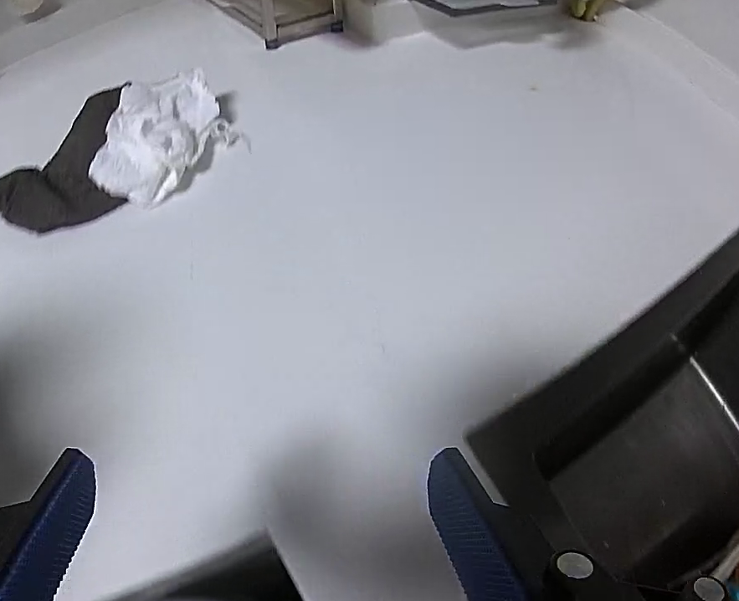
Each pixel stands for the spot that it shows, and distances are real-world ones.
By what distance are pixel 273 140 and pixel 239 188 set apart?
2.13 inches

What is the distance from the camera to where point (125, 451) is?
0.209 meters

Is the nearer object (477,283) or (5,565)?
(5,565)

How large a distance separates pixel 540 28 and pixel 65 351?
0.547m

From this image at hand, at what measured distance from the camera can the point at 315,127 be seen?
1.159 feet

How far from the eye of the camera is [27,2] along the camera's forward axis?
40.9 centimetres

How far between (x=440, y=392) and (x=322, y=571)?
9.7cm

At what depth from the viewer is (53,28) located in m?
0.458

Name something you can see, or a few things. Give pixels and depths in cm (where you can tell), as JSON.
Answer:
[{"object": "tissue", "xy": [161, 137], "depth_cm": 29.0}, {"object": "rag", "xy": [59, 187], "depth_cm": 29.0}, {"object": "black sink", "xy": [695, 434]}]

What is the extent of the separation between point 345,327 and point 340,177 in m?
0.114

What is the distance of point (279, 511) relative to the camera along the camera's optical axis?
0.658 ft

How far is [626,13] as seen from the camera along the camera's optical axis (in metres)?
0.491

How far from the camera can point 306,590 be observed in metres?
0.182

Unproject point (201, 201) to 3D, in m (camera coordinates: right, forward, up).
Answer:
(-0.103, 0.305, 0.063)

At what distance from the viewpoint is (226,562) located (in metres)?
0.194

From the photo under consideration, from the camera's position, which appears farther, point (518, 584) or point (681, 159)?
point (681, 159)

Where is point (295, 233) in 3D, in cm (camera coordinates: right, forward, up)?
(-4.2, 29.2, 3.9)

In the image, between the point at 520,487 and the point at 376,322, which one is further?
the point at 376,322
